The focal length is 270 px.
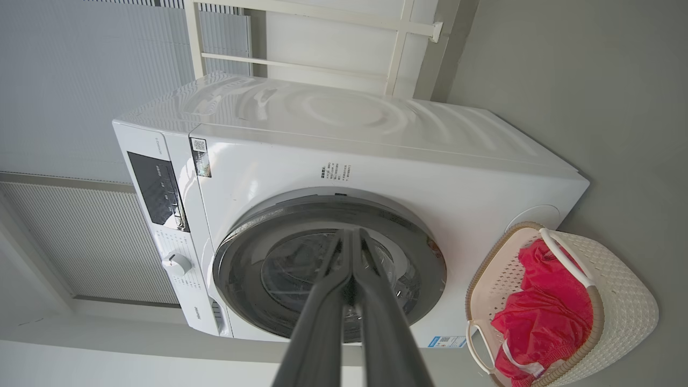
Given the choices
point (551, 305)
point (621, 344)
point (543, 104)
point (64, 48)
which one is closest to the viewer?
point (621, 344)

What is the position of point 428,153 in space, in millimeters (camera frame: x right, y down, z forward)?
(142, -65, 429)

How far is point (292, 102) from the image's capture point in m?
0.576

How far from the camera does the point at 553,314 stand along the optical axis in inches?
15.59

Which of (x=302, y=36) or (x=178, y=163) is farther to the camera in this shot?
(x=302, y=36)

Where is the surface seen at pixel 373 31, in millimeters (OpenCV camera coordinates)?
(127, -624, 1004)

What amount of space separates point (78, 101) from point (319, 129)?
4.241ft

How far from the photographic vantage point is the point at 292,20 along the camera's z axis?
0.984 m

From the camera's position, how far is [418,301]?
0.559 m

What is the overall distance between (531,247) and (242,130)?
52.2 cm

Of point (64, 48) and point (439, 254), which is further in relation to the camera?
point (64, 48)

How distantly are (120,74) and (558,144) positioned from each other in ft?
4.893

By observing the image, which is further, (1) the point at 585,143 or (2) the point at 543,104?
(2) the point at 543,104

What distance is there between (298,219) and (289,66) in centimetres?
85.5

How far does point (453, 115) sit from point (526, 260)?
0.364 metres

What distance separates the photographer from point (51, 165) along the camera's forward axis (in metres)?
1.262

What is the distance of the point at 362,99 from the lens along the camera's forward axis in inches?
26.37

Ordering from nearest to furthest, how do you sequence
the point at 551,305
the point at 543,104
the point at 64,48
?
1. the point at 551,305
2. the point at 543,104
3. the point at 64,48

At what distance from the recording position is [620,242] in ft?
1.272

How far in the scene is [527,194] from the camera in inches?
17.19

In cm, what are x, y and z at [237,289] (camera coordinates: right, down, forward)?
(-21.4, 19.9, 54.4)

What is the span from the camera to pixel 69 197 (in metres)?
1.354

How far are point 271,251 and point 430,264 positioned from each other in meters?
0.294
